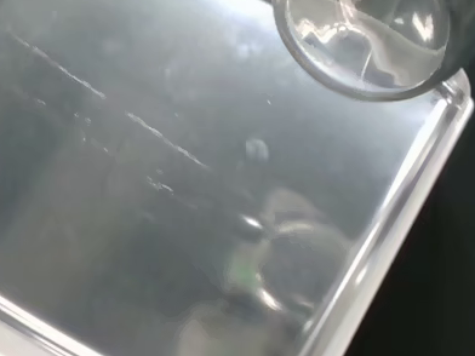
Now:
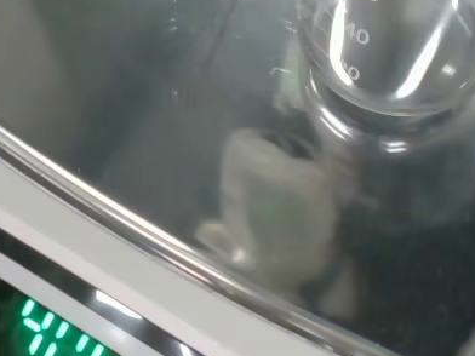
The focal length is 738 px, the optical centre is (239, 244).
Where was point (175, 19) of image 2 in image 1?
[67, 171]
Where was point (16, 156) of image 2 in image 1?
out of view
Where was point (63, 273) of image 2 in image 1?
out of view
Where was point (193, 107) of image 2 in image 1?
[79, 236]
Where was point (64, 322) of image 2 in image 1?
out of view
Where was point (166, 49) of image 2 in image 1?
[60, 193]
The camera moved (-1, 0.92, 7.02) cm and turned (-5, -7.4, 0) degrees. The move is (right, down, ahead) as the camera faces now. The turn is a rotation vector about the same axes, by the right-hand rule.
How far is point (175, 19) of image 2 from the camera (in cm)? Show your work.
In image 1: (67, 171)
Lens distortion: small
Corrected for the turn = (67, 171) rotated by (5, 7.4, 0) degrees = (164, 107)
Disparity in y = 107 − 19 = 88 px
Pixels from centre = 107 − 244 = -137 px
Depth = (focal length × move down − pixels from centre × move ahead) / disparity = (738 × 0.92 − (-137) × 7.02) / 88 = (678.96 − (-961.74)) / 88 = 1640.7 / 88 = 18.6 cm
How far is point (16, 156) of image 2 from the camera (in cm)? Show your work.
In image 1: out of view, so can't triangulate
Depth ≈ 17.8 cm
